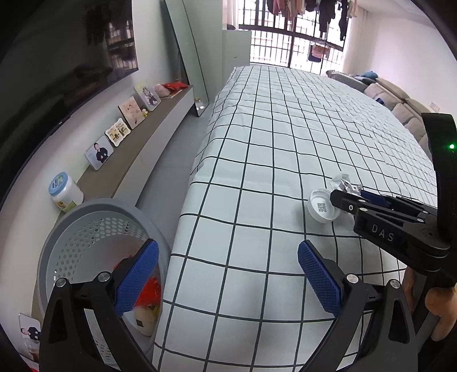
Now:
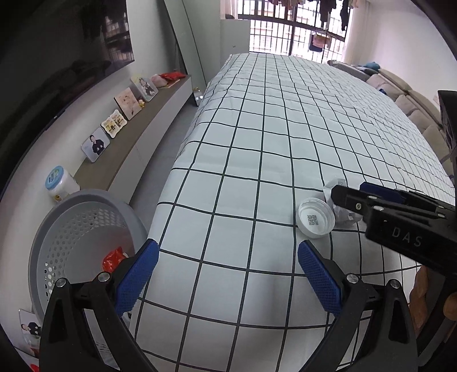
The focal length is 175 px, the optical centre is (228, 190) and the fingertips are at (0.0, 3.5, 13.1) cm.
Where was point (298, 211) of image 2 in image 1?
[308, 220]
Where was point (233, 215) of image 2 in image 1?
[252, 225]
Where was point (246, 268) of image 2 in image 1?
[265, 271]
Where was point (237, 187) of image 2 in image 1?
[254, 200]
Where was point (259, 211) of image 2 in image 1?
[275, 221]
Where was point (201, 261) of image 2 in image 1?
[226, 266]
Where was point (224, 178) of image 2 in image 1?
[242, 192]
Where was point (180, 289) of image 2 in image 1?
[208, 292]
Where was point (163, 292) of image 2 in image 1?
[194, 295]
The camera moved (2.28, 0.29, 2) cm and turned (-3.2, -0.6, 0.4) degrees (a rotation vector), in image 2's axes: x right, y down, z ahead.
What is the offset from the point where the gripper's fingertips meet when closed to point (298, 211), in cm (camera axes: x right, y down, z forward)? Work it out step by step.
Match in image 1: (308, 220)
Lens distortion: too large to triangulate
Depth by eye ≈ 15.4 cm
Right of the camera ≈ 6.6 cm
Down from the camera ≈ 1.9 cm
From the fingertips = (right, down, depth) - fingertips = (6.6, 1.9, 15.4) - (0.0, 3.5, 13.1) = (6.6, -1.6, 2.3) cm
Would closing now pinch that exact spot? no
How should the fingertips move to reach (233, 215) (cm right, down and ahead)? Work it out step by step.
Match in image 1: (252, 225)
Lens distortion: small
With the camera's turn undone = (252, 225) rotated by (3.2, 0.6, -0.4) degrees = (254, 215)
Parallax in x = 254 - 233 = 21 px
Pixels from centre = 254 - 228 = 26 px
Depth = (focal length * move right - pixels from centre * move ahead) / parallax = (175 * 2.28 - 26 * 2) / 21 = (399 - 52) / 21 = 347 / 21 = 16.5 cm
Right of the camera = (x - centre x) * depth / focal length = (233 - 228) * 16.5 / 175 = 0.5 cm
Down from the camera = (y - centre y) * depth / focal length = (215 - 190) * 16.5 / 175 = 2.4 cm
From the fingertips = (right, down, depth) - fingertips = (0.5, 2.4, 16.5) - (0.0, 3.5, 13.1) = (0.5, -1.1, 3.4) cm
Would closing now pinch that exact spot? no
